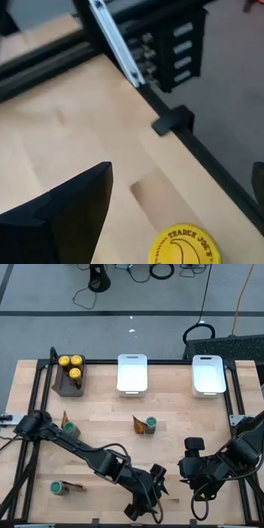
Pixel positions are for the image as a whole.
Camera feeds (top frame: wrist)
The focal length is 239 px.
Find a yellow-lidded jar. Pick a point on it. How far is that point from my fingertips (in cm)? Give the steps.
Where the fingertips would meet: pixel (183, 176), depth ~ 11.0 cm
Yellow-lidded jar: pixel (185, 244), depth ~ 15.6 cm
Ahead = object depth - fingertip depth = 15.6 - 11.0 = 4.6 cm
Right of the fingertips ~ 0.6 cm
Down from the fingertips ~ 5.3 cm
Straight-line distance = sqrt(ahead**2 + right**2 + down**2) = sqrt(4.6**2 + 0.6**2 + 5.3**2) = 7.0 cm
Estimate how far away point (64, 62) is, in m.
0.41
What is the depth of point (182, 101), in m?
1.38
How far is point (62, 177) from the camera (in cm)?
31.0
